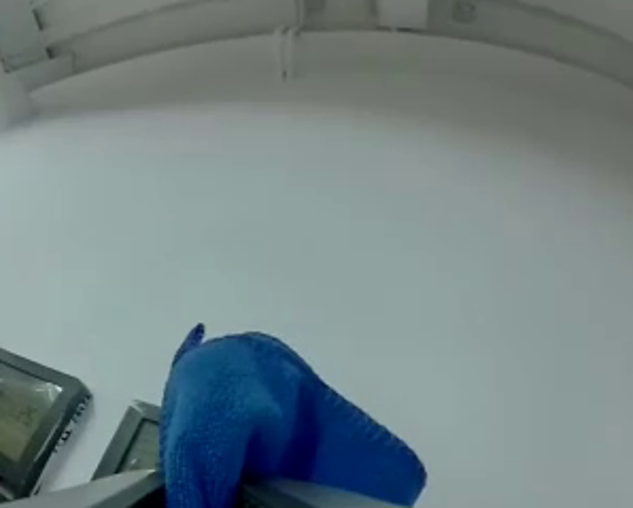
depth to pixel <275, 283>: 221 mm
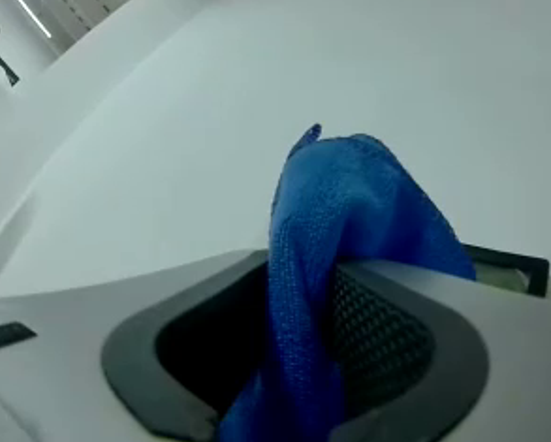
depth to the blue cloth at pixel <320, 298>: 111 mm
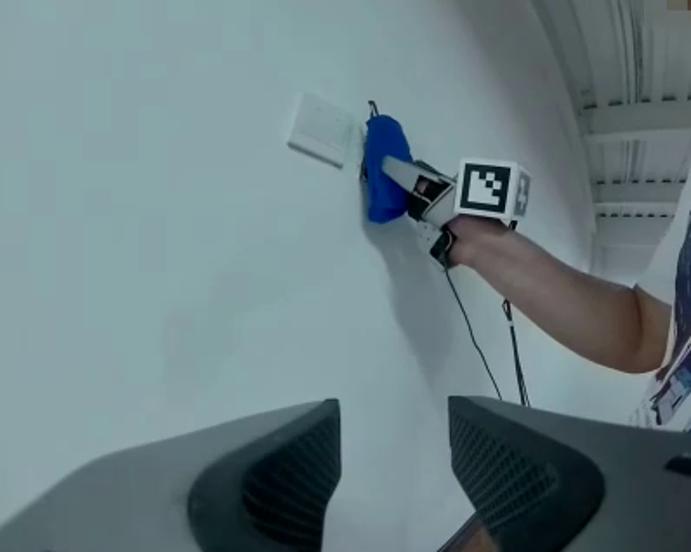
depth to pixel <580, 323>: 232 mm
